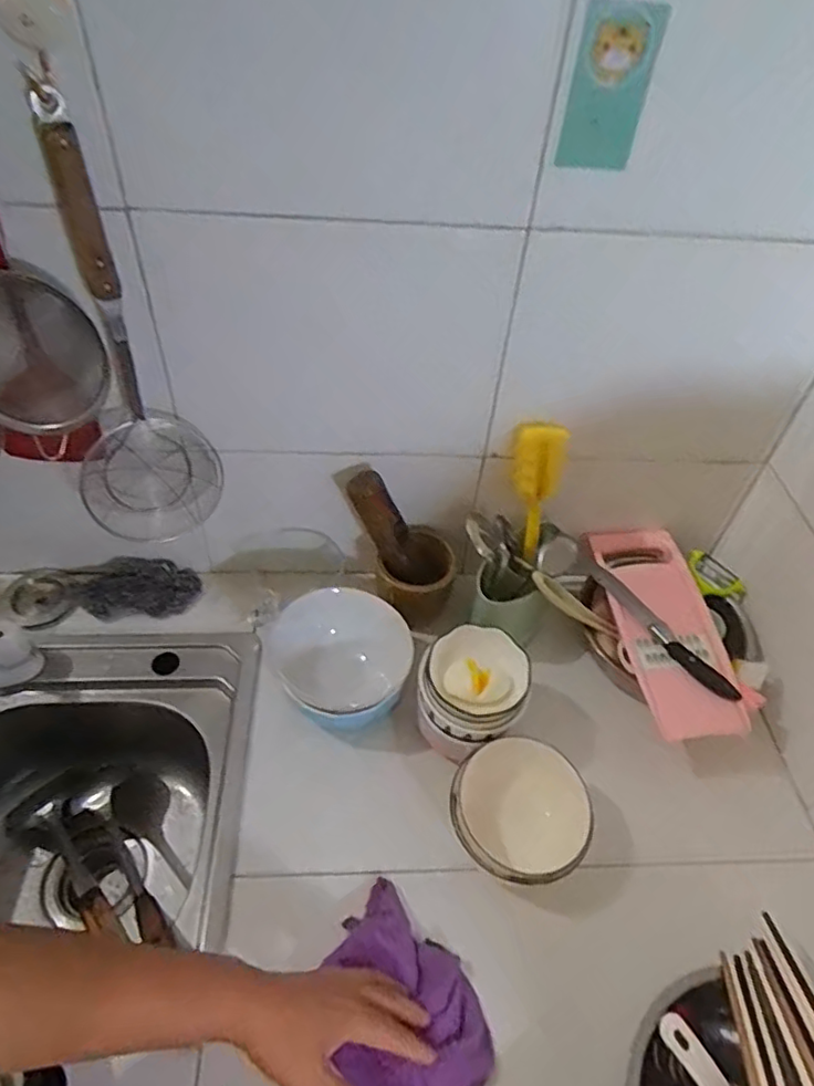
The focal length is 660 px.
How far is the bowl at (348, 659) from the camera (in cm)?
72.5
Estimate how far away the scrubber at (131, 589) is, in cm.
81.6
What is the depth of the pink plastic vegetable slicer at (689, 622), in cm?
74.6
